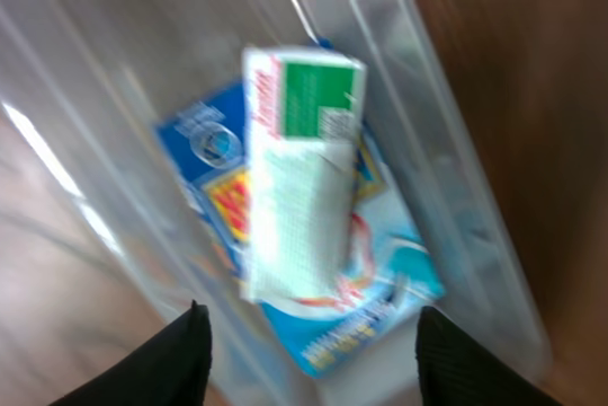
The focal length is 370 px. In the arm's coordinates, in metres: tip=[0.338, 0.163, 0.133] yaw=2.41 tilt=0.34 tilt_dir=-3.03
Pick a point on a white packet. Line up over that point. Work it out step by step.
White packet: at (305, 82)
Spot straight below the gripper: (272, 241)
Gap right in the picture ≈ 0.014 m
Gap up in the picture ≈ 0.073 m
Picture right, in the arm's axes = (cos(yaw), sin(yaw)) = (cos(2.41), sin(2.41)) = (-0.744, 0.668)
Picture up, in the arm's axes = (-sin(yaw), cos(yaw)) = (-0.668, -0.744)
Move = gap right × picture right + gap up × picture up = 0.014 × (-0.744, 0.668) + 0.073 × (-0.668, -0.744) = (-0.059, -0.045) m
New position = tip + move = (0.338, 0.163) + (-0.059, -0.045) = (0.279, 0.118) m
Length of the move = √((-0.059)² + (-0.045)²) = 0.074 m
Already lined up (within 0.02 m)? 0.074 ≥ 0.02, so no
